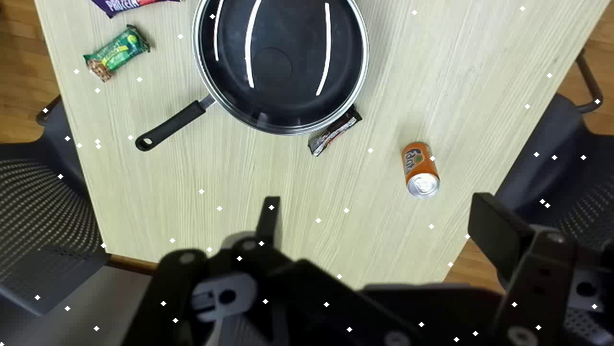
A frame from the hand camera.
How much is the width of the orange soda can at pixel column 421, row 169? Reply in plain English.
Looks like 55 millimetres.
